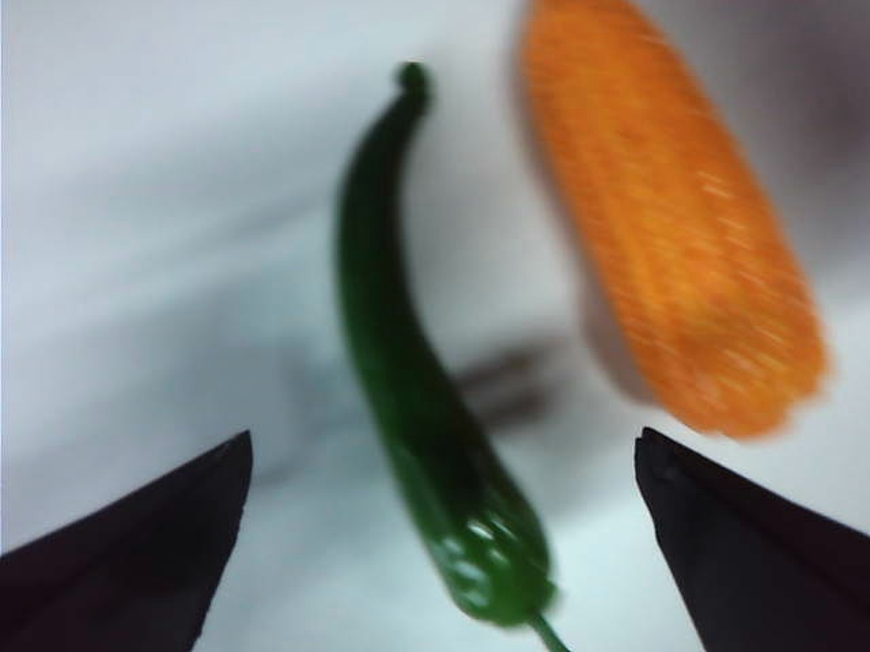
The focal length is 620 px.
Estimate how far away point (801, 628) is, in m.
0.08
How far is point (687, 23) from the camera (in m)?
0.21
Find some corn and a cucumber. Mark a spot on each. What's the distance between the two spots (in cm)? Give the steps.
Corn: pixel (673, 232), depth ≈ 15.5 cm
Cucumber: pixel (422, 394), depth ≈ 15.8 cm
Offset in the image plane ≈ 7.5 cm
Depth offset = 15.8 - 15.5 = 0.3 cm
Straight-line distance = √(offset in the image plane² + depth offset²) = √(7.5² + 0.3²) = 7.5 cm
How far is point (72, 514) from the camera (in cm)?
18.8
